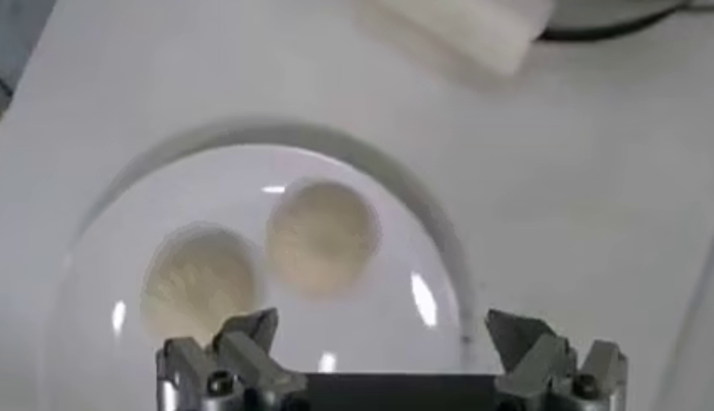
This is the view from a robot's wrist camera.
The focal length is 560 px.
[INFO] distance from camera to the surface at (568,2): 28.0 cm.
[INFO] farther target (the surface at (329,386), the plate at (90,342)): The plate at (90,342).
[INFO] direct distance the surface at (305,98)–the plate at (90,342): 24.4 cm.
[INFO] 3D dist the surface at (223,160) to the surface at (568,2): 25.4 cm.
